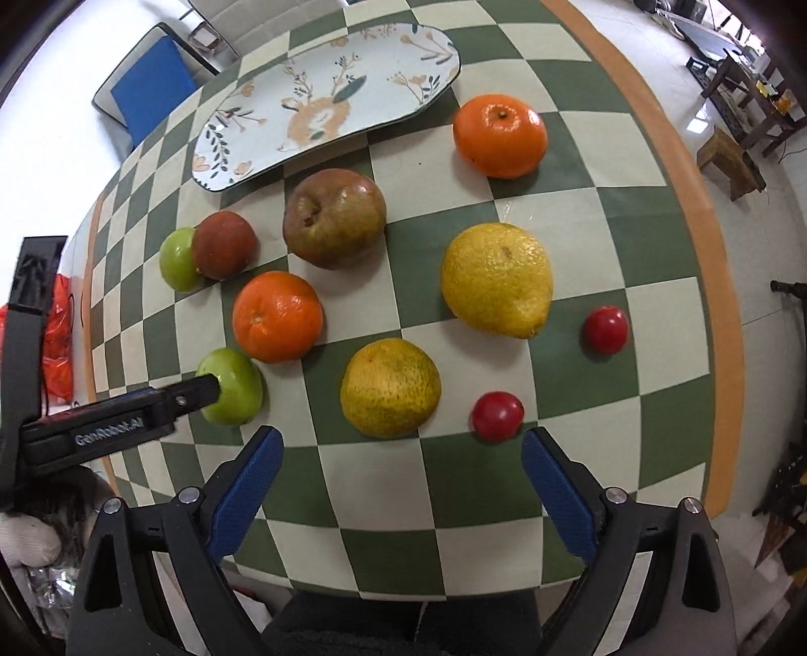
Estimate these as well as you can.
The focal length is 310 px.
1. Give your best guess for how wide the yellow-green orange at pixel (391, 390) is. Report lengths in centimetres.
5 cm
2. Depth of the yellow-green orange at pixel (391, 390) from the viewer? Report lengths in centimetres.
15 cm
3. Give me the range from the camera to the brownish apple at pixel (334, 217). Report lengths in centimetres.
16 cm
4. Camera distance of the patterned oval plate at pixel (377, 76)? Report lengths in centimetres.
20 cm
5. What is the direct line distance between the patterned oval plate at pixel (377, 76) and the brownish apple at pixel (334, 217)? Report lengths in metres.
0.17 m
